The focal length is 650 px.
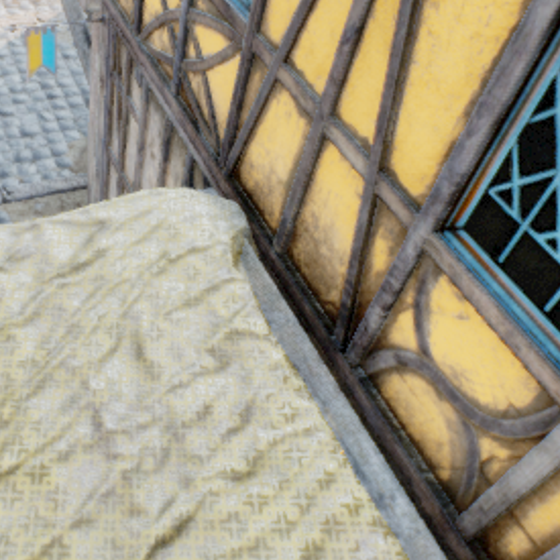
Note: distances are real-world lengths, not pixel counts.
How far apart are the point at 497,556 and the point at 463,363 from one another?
746 millimetres

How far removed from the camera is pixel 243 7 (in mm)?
3320

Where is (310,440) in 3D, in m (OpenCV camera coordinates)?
(0.10, 0.65, 2.91)

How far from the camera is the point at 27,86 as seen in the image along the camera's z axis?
885cm

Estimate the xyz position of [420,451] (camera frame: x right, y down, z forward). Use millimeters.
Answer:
(558, 699, 3025)

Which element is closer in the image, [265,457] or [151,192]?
[265,457]

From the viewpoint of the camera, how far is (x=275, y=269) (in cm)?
364

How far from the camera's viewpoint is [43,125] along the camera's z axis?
8394 mm

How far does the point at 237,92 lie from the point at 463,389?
6.23 feet

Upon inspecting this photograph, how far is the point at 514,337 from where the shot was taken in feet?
7.76

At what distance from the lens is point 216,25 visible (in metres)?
3.57

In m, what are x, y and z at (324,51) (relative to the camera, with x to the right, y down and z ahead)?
(0.18, -1.01, 2.84)

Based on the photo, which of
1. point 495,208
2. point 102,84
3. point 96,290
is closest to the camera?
point 495,208

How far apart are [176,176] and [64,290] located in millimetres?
1956

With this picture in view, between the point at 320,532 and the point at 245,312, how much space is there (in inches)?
40.2

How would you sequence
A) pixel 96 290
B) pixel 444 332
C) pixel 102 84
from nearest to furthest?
pixel 444 332 → pixel 96 290 → pixel 102 84

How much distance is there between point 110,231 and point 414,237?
1.59m

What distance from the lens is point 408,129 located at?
2542 mm

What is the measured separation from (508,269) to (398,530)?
3.92ft

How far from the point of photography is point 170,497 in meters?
2.61

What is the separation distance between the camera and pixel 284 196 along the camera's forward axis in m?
3.46

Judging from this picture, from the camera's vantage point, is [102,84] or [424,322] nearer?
[424,322]

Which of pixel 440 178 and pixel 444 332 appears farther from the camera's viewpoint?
pixel 444 332
